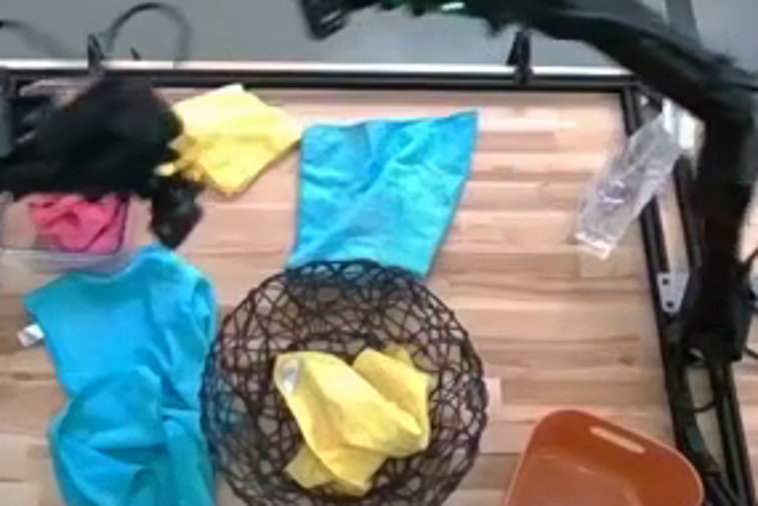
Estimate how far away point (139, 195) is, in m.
0.84
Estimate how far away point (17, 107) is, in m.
0.73
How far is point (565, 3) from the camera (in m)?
0.62
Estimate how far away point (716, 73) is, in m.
0.66
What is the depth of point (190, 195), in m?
0.80
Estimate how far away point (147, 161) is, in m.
0.80
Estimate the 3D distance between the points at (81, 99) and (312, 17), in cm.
20.4
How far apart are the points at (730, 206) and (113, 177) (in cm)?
54.1
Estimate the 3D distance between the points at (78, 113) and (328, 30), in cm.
22.0
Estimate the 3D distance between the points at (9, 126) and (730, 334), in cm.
76.3
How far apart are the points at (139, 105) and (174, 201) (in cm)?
10.9
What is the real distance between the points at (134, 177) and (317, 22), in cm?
23.1
